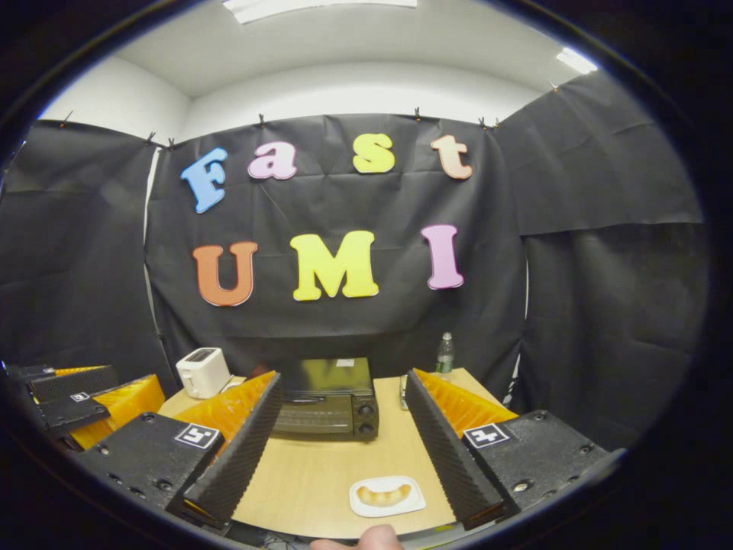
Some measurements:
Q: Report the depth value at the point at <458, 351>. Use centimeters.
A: 106.0
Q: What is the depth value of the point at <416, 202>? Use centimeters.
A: 107.7
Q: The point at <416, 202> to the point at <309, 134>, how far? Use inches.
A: 25.7
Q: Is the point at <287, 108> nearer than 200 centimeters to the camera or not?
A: Yep
